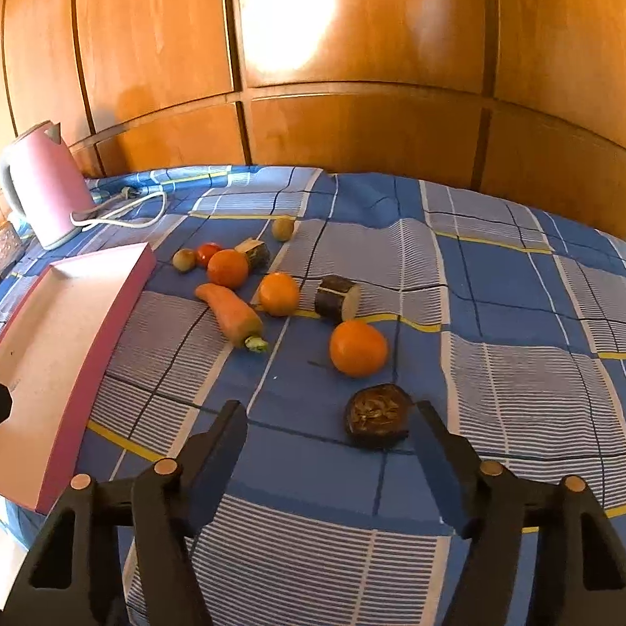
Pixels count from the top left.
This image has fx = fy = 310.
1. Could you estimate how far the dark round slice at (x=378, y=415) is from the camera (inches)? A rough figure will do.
7 in.
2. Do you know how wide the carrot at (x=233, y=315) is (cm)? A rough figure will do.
3 cm.
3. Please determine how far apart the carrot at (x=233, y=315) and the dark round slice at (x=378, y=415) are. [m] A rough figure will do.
0.13 m.
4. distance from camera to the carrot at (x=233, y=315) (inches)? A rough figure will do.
9 in.
